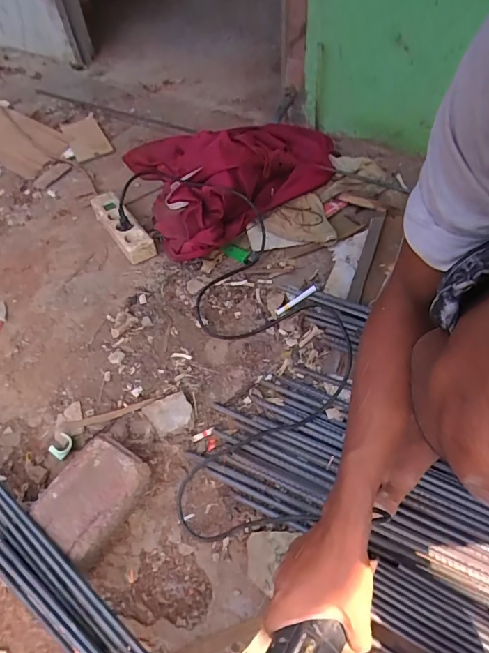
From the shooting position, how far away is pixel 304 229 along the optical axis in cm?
81.9

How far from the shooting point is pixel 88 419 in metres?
0.65

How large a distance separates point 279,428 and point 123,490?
225 mm

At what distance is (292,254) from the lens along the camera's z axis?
2.636 ft

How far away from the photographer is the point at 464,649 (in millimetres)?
441

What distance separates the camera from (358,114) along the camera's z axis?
0.92 m

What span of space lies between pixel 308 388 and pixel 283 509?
182 millimetres

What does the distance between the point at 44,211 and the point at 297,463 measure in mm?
757

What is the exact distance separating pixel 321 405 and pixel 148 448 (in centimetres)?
26.7

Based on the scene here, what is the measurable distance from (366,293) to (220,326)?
0.26 meters

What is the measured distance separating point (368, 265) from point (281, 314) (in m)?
0.19

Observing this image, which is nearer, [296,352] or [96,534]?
[96,534]

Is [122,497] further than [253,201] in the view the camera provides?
No

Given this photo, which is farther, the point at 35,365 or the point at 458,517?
the point at 35,365

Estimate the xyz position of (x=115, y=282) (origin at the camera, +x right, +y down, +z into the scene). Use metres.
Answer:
(-0.245, -0.084, 0.791)

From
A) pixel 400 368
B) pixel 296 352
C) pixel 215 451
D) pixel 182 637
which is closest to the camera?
pixel 400 368

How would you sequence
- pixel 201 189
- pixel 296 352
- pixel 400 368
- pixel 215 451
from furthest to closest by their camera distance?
pixel 201 189
pixel 296 352
pixel 215 451
pixel 400 368

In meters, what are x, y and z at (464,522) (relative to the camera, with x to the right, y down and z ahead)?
(0.274, 0.244, 0.518)

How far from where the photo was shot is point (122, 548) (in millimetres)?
548

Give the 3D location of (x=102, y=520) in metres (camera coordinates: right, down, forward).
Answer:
(-0.176, 0.239, 0.515)

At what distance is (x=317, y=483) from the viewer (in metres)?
0.56

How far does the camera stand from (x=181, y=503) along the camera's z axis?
1.878 feet

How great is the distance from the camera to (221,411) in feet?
2.12
